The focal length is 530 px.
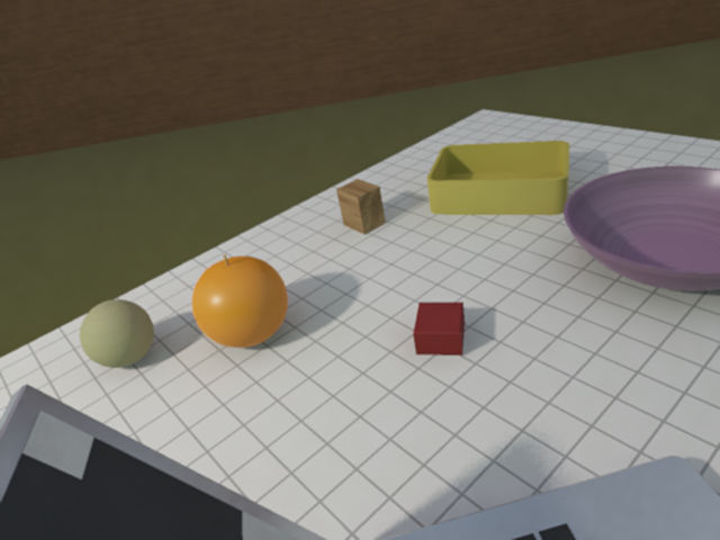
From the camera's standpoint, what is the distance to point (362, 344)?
1.492ft

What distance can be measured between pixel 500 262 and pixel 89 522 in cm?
41.9

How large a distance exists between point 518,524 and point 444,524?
0.04 m

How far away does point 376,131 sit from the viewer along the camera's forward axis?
2.74m

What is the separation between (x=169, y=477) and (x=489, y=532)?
17.3cm

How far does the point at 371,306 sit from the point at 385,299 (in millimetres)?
15

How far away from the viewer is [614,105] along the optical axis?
8.158ft

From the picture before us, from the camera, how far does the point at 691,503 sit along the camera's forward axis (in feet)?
0.94

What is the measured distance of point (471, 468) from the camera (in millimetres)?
339

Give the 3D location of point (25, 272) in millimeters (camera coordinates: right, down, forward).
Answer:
(-1282, 11, 2049)

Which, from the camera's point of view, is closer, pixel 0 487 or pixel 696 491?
pixel 0 487

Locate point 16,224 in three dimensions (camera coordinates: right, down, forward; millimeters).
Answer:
(-1598, -212, 2487)

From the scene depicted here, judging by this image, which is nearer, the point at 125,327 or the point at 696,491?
the point at 696,491

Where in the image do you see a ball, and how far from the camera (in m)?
(116, 333), 0.449 m

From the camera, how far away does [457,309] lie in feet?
1.42

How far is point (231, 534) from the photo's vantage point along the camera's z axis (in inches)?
9.23

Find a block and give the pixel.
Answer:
(361, 206)

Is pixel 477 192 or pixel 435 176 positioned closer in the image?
pixel 477 192

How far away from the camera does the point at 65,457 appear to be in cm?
19.4

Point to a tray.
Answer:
(500, 190)
